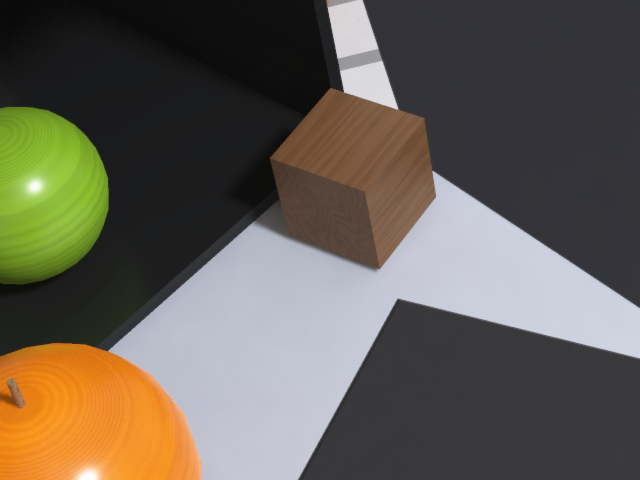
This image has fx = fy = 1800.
**Question:** Which one's further back, pixel x=600, y=411 or pixel x=181, y=163?
**Answer:** pixel x=181, y=163

**Question:** Report the depth value at the cube at x=354, y=177.
**Answer:** 23.2 inches

**Question:** I need to know which is nearer the camera, pixel x=364, y=433 or pixel x=506, y=316.
**Answer:** pixel x=364, y=433

